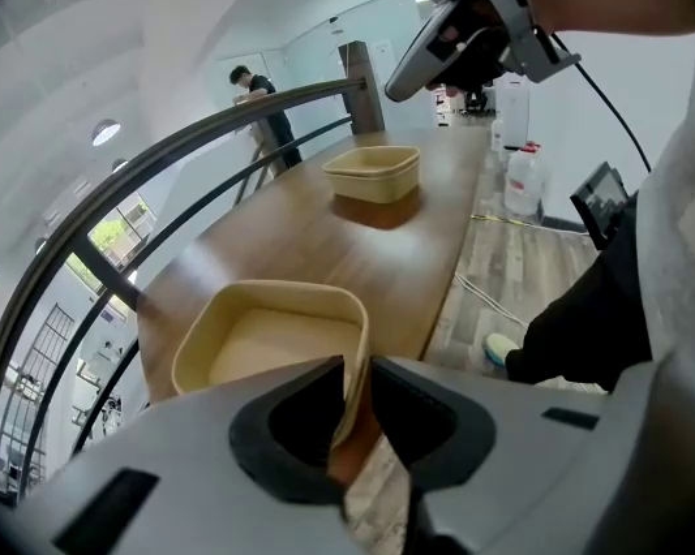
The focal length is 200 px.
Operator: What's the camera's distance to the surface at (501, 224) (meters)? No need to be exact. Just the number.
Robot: 1.11
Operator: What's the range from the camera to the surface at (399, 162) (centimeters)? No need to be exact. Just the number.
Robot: 32
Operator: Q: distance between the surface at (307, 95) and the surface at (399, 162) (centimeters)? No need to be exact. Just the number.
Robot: 81
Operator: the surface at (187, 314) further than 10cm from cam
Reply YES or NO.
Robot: YES.
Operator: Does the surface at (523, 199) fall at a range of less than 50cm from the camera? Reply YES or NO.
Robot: NO.
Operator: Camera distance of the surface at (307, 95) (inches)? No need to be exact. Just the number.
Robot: 28
